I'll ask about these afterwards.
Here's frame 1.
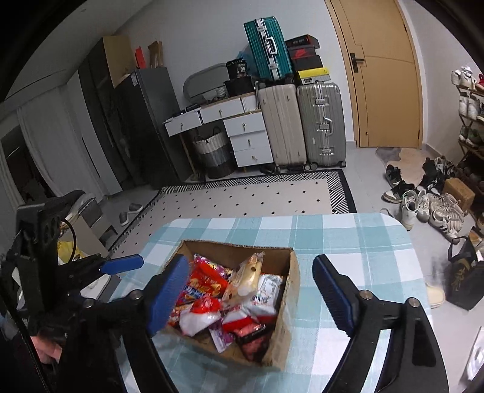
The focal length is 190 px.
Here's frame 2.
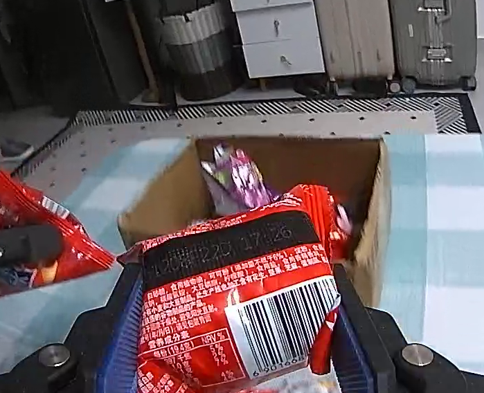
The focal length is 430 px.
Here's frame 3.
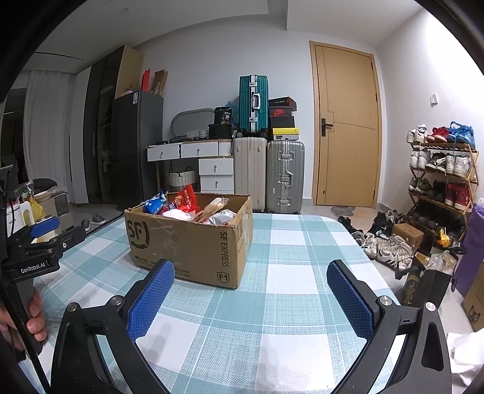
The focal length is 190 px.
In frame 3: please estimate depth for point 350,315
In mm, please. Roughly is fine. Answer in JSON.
{"result_mm": 71}
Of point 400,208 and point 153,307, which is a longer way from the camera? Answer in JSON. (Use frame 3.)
{"result": "point 400,208"}
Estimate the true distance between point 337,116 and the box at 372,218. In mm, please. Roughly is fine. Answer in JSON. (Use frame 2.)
{"result_mm": 1683}
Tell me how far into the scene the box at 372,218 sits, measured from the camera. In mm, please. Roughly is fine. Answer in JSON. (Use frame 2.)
{"result_mm": 318}
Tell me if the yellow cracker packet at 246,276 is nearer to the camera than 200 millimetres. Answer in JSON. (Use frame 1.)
{"result": false}
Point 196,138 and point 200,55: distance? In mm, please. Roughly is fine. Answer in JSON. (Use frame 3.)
{"result_mm": 1369}
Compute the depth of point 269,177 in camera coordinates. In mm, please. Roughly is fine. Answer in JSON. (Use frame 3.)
{"result_mm": 2022}
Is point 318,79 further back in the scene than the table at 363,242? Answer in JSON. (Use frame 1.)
{"result": true}
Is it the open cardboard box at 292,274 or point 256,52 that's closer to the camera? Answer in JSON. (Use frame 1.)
{"result": "open cardboard box at 292,274"}
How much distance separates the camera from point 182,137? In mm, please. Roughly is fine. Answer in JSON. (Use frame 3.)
{"result_mm": 2094}
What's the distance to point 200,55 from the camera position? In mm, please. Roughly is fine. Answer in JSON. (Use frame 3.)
{"result_mm": 1925}
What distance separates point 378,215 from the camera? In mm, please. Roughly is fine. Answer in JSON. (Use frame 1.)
{"result_mm": 418}
